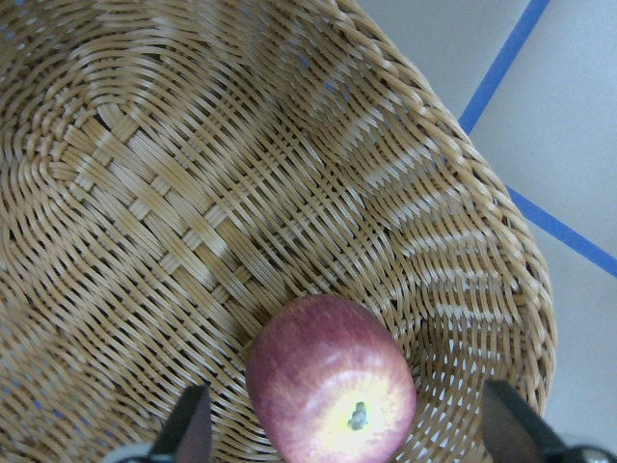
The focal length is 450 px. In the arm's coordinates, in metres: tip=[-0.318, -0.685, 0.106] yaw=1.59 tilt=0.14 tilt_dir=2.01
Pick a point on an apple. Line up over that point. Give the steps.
Apple: pixel (331, 388)
Where the gripper would land: (329, 364)
Offset right in the image ≈ 0.000 m
Offset up in the image ≈ -0.010 m
Image right, in the arm's axes = (cos(yaw), sin(yaw)) = (cos(1.59), sin(1.59)) = (-0.019, 1.000)
Image up, in the arm's axes = (-sin(yaw), cos(yaw)) = (-1.000, -0.019)
Move = offset right * image right + offset up * image up = 0.000 * (-0.019, 1.000) + (-0.010) * (-1.000, -0.019) = (0.010, 0.000) m
Target = tip + move = (-0.318, -0.685) + (0.010, 0.000) = (-0.308, -0.685) m
Distance to move = sqrt(0.010^2 + 0.000^2) = 0.010 m
Lined up already (within 0.02 m)? 0.010 < 0.02, so yes
